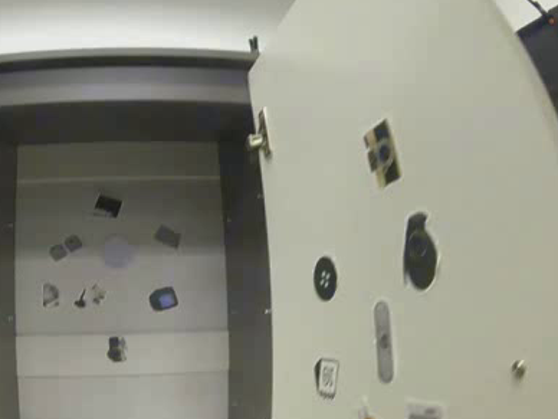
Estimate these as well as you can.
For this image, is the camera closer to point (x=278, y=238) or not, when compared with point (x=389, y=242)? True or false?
False.
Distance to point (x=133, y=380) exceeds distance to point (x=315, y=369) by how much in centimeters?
Approx. 27.9 cm.
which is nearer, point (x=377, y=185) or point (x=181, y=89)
Point (x=377, y=185).
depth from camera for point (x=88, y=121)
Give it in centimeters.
Approx. 58.2 cm.
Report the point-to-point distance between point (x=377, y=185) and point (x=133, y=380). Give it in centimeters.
Approx. 55.0 cm.
